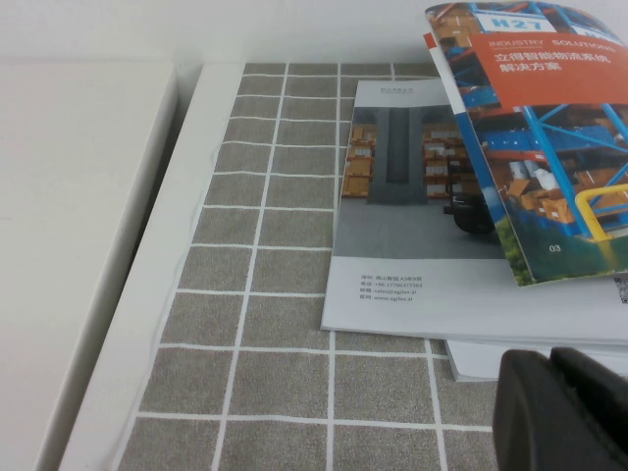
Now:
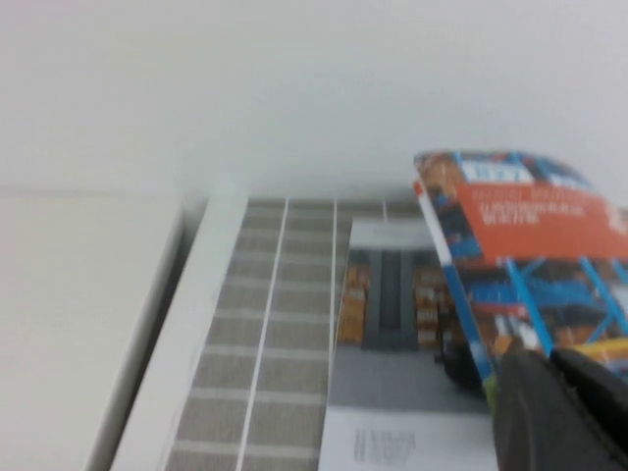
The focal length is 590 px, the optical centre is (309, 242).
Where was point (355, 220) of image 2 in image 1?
[361, 82]
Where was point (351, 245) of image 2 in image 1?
[356, 106]
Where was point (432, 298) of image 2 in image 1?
[442, 153]
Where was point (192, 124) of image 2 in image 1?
out of view
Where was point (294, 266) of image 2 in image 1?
[296, 127]
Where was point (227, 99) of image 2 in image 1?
out of view
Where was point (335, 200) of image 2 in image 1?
[338, 64]
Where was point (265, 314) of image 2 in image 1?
[267, 172]
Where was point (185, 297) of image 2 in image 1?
[183, 158]
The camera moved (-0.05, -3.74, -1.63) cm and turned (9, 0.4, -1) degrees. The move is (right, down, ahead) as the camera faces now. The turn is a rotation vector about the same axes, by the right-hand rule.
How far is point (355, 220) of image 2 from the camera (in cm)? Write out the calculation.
Match in image 1: (361, 82)
Lens distortion: small
With the camera's turn undone = (361, 82) rotated by (-9, -0.4, 1) degrees = (357, 179)
Parallax in y = 179 − 220 = -41 px
Pixels from centre = 179 − 242 = -63 px
Depth = (focal length × move down − pixels from centre × move ahead) ÷ parallax = (590 × (-3.74) − (-63) × (-1.63)) ÷ (-41) = (-2206.6 − 102.69) ÷ (-41) = -2309.29 ÷ (-41) = 56.3 cm
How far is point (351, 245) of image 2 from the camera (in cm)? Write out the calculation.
Match in image 1: (356, 106)
Lens distortion: small
With the camera's turn undone = (356, 106) rotated by (-9, -0.4, 1) degrees = (352, 202)
Parallax in y = 202 − 245 = -43 px
Pixels from centre = 202 − 242 = -40 px
Depth = (focal length × move down − pixels from centre × move ahead) ÷ parallax = (590 × (-3.74) − (-40) × (-1.63)) ÷ (-43) = (-2206.6 − 65.2) ÷ (-43) = -2271.8 ÷ (-43) = 52.8 cm
